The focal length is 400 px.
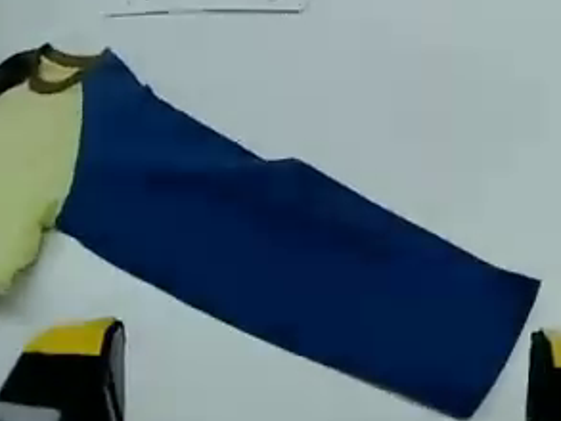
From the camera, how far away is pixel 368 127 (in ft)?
0.924

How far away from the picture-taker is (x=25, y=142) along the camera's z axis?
334mm

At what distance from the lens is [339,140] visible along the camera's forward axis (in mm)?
278

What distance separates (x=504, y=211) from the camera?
0.729ft

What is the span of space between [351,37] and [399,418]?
32.3 cm

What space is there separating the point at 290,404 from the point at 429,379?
0.068m

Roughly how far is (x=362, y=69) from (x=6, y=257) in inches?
12.59

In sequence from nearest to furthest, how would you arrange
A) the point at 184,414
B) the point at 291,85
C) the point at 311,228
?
the point at 184,414
the point at 311,228
the point at 291,85

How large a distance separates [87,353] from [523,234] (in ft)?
0.748

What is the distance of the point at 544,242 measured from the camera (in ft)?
0.669

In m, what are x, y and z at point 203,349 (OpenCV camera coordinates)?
(-0.042, 0.076, 0.208)

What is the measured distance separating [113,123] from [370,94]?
22.0cm

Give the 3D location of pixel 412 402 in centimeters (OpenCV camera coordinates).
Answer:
(6.0, 9.6, 17.4)

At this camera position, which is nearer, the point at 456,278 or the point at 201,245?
the point at 456,278

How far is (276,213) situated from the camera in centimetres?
24.8

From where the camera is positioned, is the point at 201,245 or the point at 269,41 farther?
the point at 269,41

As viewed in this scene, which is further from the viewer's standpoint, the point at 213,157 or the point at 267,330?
the point at 213,157

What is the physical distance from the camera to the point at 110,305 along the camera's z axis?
0.232 metres

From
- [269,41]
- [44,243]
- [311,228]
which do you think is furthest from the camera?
[269,41]

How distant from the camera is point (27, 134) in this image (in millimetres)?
341

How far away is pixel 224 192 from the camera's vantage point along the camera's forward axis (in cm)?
26.1

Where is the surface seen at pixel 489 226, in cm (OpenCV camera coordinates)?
(12.3, 1.3, 21.8)

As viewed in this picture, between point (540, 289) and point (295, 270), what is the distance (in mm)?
140
